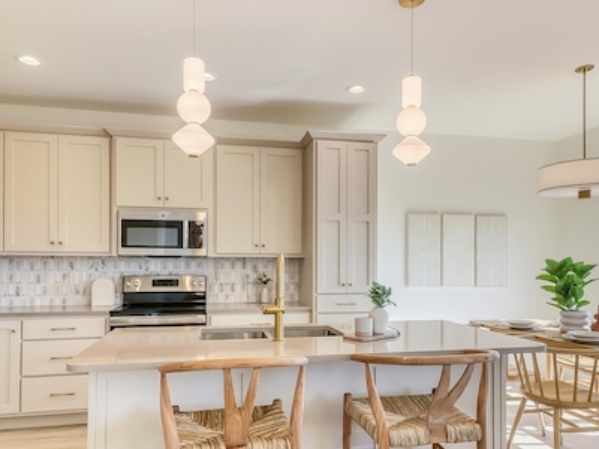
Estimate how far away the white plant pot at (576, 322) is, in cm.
306.4
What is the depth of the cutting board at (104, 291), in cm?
392.6
